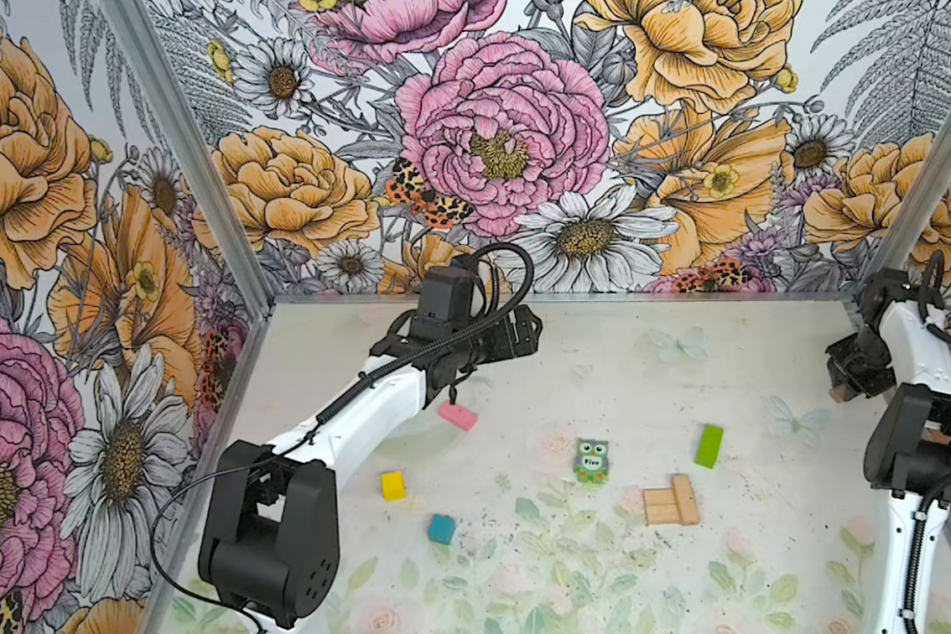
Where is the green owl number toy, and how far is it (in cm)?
(591, 462), 98.6 cm
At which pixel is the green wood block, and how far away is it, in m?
(709, 437), 1.015 m
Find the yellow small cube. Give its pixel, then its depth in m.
(393, 482), 0.970 m
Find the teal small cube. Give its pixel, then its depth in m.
(441, 529), 0.934 m
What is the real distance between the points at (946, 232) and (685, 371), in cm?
48.1
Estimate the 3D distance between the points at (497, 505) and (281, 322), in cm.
58.4
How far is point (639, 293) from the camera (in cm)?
128.5
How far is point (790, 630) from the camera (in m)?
0.852
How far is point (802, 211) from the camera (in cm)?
113.3
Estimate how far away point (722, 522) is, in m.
0.945
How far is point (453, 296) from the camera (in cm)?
71.9
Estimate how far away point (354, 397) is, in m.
0.592
